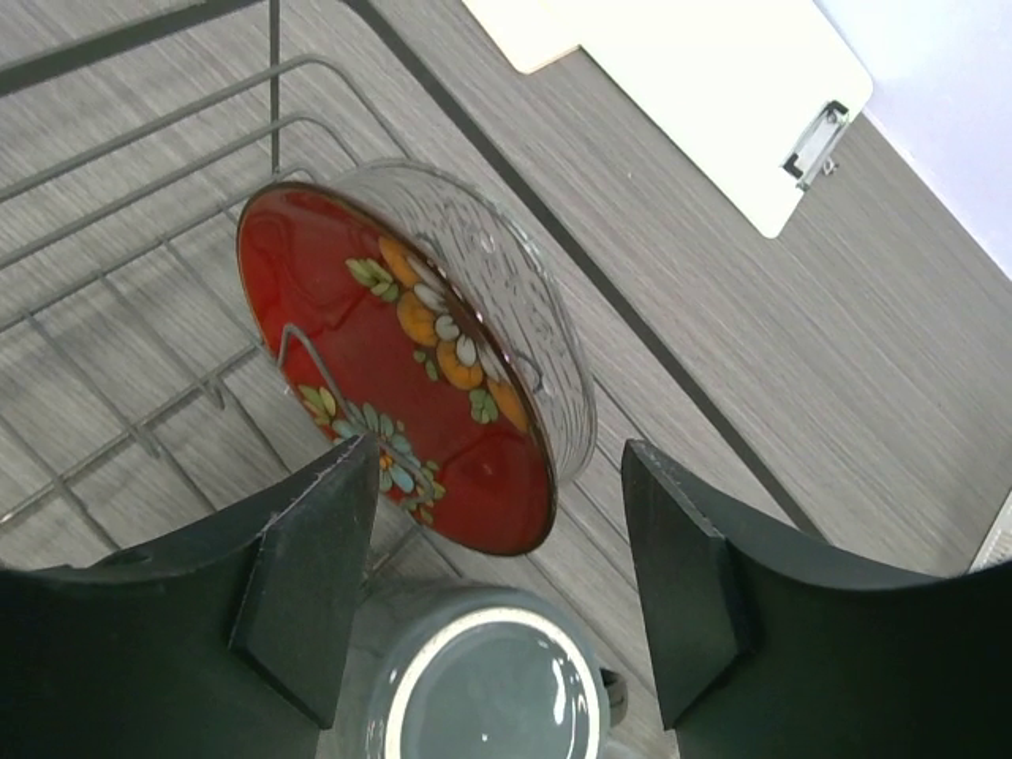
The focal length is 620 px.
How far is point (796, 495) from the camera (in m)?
0.400
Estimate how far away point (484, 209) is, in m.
0.186
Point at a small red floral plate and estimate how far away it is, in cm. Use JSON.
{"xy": [381, 343], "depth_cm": 21.6}
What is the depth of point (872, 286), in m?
0.488
